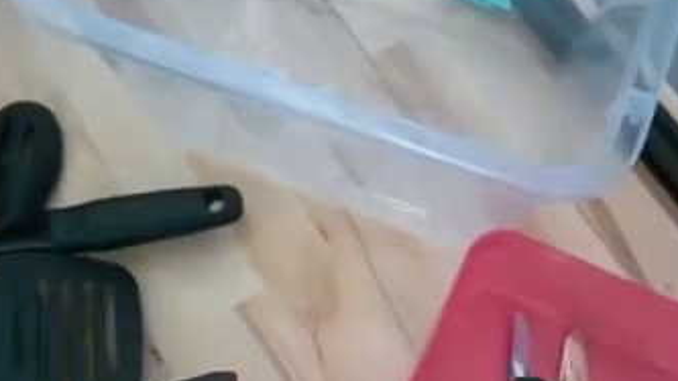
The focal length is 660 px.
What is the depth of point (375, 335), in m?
0.373
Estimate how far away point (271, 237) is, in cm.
39.1
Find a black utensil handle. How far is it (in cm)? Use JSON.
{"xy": [119, 223], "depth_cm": 36.6}
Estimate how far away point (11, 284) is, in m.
0.345
